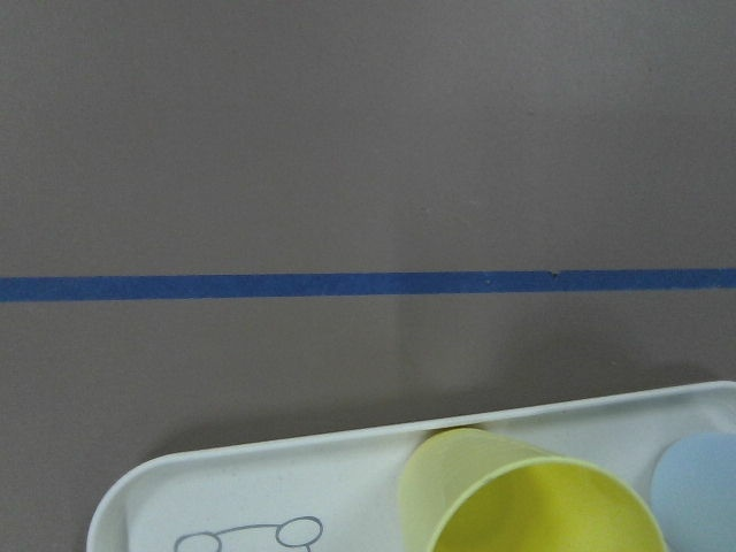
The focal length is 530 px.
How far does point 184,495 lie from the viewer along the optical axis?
21.6 centimetres

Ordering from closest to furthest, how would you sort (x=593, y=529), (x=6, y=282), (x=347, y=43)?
(x=593, y=529)
(x=6, y=282)
(x=347, y=43)

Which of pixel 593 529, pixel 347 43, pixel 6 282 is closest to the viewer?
pixel 593 529

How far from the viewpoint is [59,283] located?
0.216 metres

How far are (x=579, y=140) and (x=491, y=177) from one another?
0.047 meters

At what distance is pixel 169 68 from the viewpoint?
0.227 m

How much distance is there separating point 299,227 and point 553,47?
0.148 m

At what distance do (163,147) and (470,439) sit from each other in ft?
0.564

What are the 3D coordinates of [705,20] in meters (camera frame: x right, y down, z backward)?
(0.169, -0.130, -0.266)

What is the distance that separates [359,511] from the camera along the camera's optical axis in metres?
0.226

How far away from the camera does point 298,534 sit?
222mm

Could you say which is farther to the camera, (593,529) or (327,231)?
(327,231)

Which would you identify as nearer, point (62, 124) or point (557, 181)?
point (62, 124)

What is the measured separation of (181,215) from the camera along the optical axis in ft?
0.737

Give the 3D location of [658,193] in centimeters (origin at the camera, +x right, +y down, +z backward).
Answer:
(13.9, -4.1, -25.7)

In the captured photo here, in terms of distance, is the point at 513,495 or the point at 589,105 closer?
the point at 513,495

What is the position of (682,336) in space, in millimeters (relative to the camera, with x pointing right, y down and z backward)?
(150, 27, -254)

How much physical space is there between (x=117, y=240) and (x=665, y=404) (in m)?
0.253

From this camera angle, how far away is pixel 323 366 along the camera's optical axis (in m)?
0.229

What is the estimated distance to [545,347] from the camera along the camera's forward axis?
0.244 m

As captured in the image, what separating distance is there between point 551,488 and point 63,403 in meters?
0.195

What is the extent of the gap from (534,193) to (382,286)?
8.4 centimetres

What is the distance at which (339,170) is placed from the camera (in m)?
0.235
